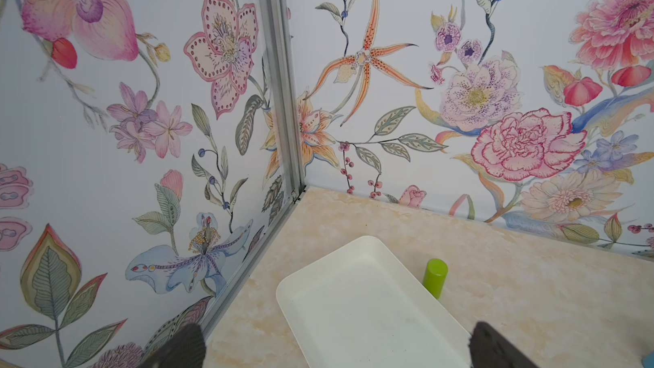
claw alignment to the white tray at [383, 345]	right: 2.5 inches, down: 10.4 inches
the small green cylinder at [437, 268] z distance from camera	15.6 inches
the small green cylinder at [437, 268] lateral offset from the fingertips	right: 5.7 inches
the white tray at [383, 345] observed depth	14.6 inches
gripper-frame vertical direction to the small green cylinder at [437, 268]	down
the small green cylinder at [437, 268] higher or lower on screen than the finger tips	higher
